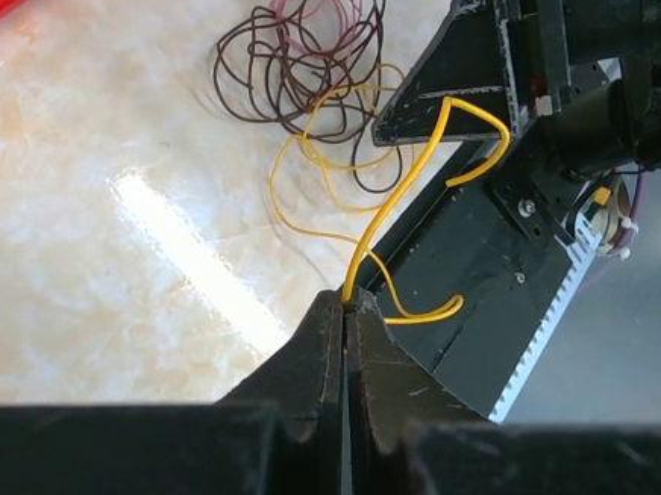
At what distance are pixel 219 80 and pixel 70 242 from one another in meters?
0.121

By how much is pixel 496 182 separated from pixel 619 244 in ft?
0.486

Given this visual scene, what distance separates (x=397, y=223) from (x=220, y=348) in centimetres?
14.2

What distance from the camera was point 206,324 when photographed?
306 mm

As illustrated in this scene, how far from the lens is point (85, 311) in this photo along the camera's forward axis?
0.277 metres

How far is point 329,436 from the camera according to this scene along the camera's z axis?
62 millimetres

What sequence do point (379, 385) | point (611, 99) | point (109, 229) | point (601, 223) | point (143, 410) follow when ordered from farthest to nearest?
1. point (601, 223)
2. point (611, 99)
3. point (109, 229)
4. point (379, 385)
5. point (143, 410)

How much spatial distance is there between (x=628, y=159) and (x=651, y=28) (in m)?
0.187

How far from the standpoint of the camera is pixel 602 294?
0.471 m

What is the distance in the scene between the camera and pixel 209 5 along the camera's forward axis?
1.101 feet

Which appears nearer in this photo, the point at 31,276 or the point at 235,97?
the point at 31,276

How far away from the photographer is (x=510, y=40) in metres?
0.259

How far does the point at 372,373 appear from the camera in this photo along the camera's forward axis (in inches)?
3.61

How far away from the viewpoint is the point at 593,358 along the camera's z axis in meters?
0.452

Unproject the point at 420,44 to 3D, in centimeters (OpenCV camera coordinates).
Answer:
(6.4, -14.5, 41.7)

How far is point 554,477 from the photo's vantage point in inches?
1.24

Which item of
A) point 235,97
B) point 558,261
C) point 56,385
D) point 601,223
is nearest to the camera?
point 56,385

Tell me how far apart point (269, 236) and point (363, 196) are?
7.2 centimetres

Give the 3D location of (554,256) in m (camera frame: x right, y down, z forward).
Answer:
(0.169, 0.007, 0.443)

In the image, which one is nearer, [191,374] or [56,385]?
[56,385]

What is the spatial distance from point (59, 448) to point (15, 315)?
26.0 centimetres

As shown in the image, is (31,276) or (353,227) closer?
(31,276)

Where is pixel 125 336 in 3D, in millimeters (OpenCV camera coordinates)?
(-98, 42, 284)
